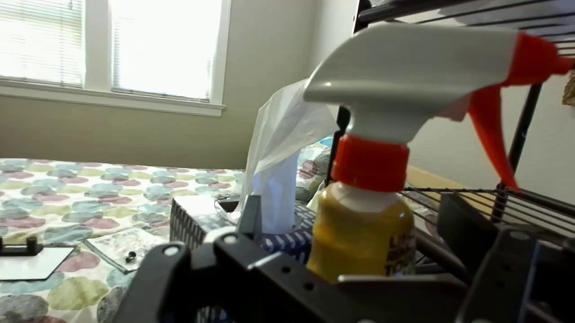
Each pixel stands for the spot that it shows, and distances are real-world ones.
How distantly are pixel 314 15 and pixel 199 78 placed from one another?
119.3cm

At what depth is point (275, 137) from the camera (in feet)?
0.850

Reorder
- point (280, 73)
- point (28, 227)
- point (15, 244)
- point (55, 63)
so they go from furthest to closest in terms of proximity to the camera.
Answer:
point (280, 73), point (55, 63), point (28, 227), point (15, 244)

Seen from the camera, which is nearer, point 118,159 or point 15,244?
point 15,244

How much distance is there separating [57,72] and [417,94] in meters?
3.036

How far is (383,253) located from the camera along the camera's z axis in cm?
14.2

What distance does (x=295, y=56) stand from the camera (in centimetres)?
304.8

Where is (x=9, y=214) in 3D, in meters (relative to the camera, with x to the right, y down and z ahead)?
(-1.059, 0.190, 1.245)

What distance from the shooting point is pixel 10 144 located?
2416 mm

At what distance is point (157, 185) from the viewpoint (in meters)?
1.839

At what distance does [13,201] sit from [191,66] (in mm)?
1783

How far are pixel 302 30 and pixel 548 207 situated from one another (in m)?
2.908

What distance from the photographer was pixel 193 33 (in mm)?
2749

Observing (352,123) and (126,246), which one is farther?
(126,246)

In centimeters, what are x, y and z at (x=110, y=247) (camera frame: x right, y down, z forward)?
(-60.6, 28.4, 111.3)

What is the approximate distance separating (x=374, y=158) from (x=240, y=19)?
9.742 feet

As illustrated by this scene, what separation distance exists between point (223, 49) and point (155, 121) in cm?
83.3

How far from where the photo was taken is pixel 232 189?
1.913 meters

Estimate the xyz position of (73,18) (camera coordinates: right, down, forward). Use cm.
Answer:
(-159.5, -107.9, 243.4)

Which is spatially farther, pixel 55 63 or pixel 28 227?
pixel 55 63

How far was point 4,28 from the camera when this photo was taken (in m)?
2.314

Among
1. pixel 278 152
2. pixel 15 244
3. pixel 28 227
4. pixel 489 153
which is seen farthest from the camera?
pixel 28 227

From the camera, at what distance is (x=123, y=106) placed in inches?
103.13
